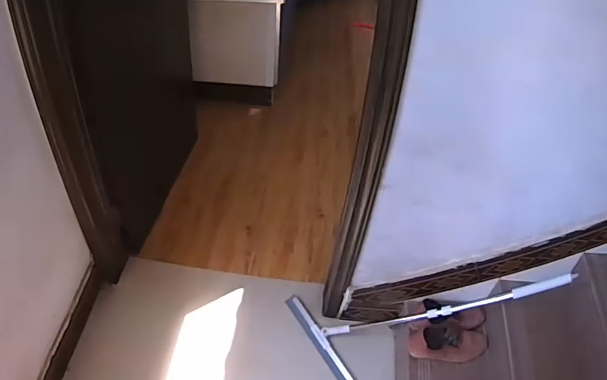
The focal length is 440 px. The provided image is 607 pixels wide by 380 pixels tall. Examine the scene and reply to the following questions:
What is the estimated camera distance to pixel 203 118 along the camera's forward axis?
211.1cm

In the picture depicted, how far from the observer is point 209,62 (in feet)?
6.205

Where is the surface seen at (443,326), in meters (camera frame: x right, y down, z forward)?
(0.436, 0.412, 1.264)

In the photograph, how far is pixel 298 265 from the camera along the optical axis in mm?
1651

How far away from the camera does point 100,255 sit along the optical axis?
135.7 centimetres

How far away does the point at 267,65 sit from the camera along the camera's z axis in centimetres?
211.9

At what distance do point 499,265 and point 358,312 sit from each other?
49.6 cm

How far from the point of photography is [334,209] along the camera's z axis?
6.175 feet

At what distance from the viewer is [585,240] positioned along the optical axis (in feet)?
3.861

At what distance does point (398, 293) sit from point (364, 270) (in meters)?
0.168

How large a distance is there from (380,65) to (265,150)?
4.149ft

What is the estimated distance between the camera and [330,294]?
1.438 m

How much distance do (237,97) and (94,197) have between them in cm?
108.8

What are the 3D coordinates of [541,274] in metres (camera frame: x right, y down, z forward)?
(0.731, 0.255, 1.192)

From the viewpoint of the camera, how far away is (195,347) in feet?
4.491

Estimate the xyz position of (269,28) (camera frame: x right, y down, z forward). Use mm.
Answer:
(-147, -762, 1993)
